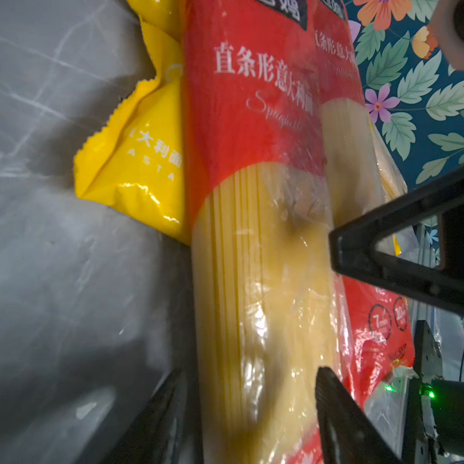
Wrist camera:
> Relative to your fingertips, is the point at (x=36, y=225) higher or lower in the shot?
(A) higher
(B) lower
A
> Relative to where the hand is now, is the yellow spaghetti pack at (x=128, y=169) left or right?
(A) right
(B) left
B
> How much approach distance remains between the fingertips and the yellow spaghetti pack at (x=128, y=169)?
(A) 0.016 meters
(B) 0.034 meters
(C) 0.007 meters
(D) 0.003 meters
B
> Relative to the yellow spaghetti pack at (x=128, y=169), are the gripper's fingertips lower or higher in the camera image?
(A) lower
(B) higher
A
